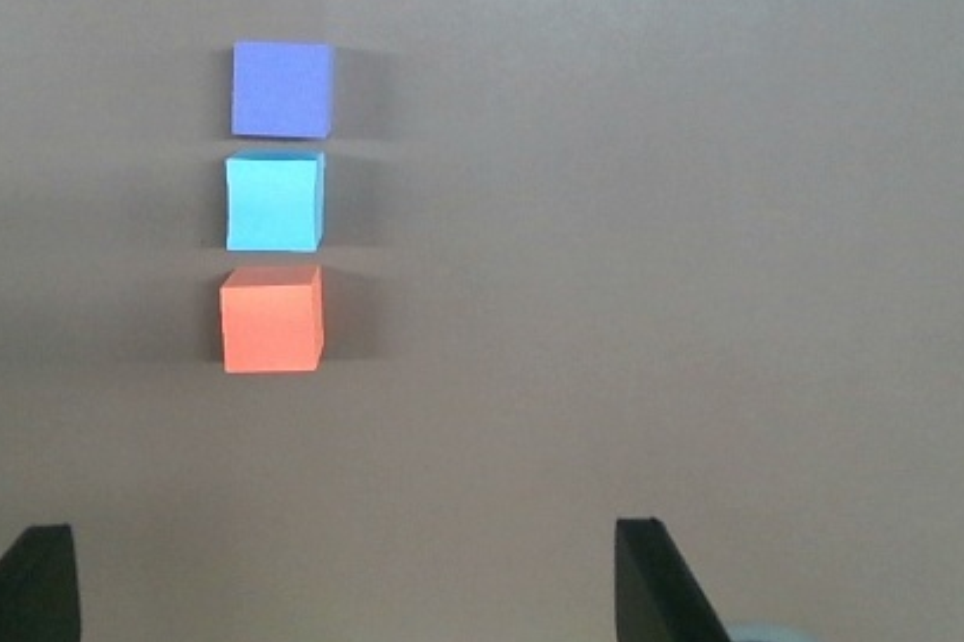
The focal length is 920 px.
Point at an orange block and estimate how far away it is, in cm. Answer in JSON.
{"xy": [272, 305], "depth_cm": 61.6}
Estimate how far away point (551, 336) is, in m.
0.68
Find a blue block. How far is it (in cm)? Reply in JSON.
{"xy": [272, 187], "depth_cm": 60.8}
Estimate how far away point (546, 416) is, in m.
0.69
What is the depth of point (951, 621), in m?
0.72
